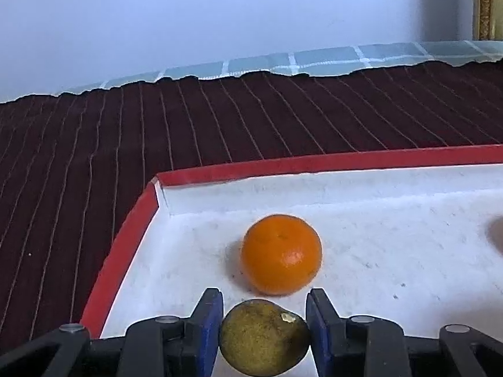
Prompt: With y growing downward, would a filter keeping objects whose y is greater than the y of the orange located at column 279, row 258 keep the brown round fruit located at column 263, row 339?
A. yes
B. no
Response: A

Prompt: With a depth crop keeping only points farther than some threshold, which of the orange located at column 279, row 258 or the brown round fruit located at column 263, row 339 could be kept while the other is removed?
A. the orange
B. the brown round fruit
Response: A

